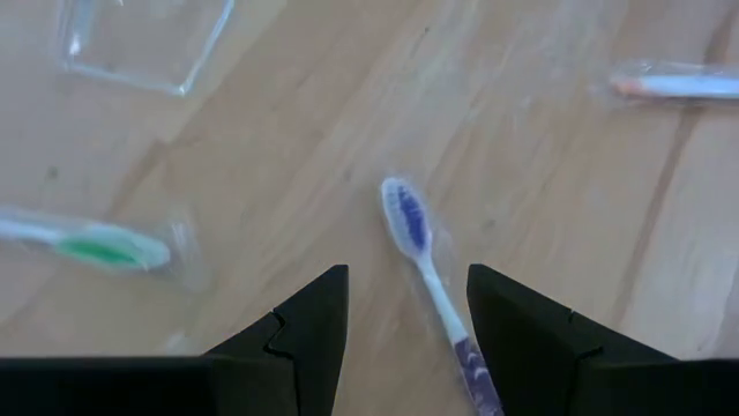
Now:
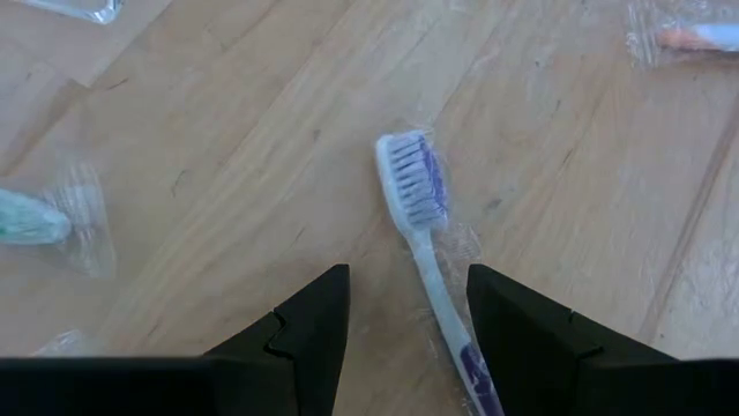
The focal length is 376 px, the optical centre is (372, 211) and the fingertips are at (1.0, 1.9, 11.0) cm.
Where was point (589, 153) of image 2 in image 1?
[563, 180]
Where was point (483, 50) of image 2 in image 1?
[476, 100]
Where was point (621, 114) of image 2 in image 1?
[587, 149]
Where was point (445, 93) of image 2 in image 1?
[448, 136]
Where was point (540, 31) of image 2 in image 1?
[521, 84]
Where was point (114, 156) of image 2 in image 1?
[200, 199]
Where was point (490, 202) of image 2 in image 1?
[486, 222]
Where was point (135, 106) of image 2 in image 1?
[209, 158]
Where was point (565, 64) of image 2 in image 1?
[541, 110]
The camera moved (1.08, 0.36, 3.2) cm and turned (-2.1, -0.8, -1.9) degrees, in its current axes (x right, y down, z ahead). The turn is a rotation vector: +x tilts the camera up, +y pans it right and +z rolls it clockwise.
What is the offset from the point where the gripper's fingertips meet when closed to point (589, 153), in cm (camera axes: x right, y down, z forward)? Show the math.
In image 1: (563, 180)
Lens distortion: small
Corrected for the turn = (563, 180) rotated by (2.1, 0.8, 1.9) degrees = (571, 172)
Disparity in y = 172 - 153 = 19 px
Pixels from centre = 172 - 211 = -39 px
Depth = (focal length × move down - pixels from centre × move ahead) / disparity = (376 × 0.36 - (-39) × 3.2) / 19 = (135.36 - (-124.8)) / 19 = 260.16 / 19 = 13.7 cm
Right of the camera = (x - centre x) × depth / focal length = (589 - 372) × 13.7 / 376 = 7.9 cm
Down from the camera = (y - centre y) × depth / focal length = (153 - 211) × 13.7 / 376 = -2.1 cm
From the fingertips = (right, down, depth) - fingertips = (7.9, -2.1, 13.7) - (1.0, 1.9, 11.0) = (6.9, -4.0, 2.7) cm
Between the fingers? no
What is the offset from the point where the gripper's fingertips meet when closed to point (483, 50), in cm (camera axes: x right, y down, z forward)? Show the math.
In image 1: (476, 100)
Lens distortion: small
Corrected for the turn = (476, 100) rotated by (2.1, 0.8, 1.9) degrees = (487, 88)
Disparity in y = 88 - 50 = 38 px
Pixels from centre = 88 - 211 = -123 px
Depth = (focal length × move down - pixels from centre × move ahead) / disparity = (376 × 0.36 - (-123) × 3.2) / 38 = (135.36 - (-393.6)) / 38 = 528.96 / 38 = 13.9 cm
Right of the camera = (x - centre x) × depth / focal length = (483 - 372) × 13.9 / 376 = 4.1 cm
Down from the camera = (y - centre y) × depth / focal length = (50 - 211) × 13.9 / 376 = -6.0 cm
From the fingertips = (right, down, depth) - fingertips = (4.1, -6.0, 13.9) - (1.0, 1.9, 11.0) = (3.1, -7.9, 2.9) cm
Between the fingers? no
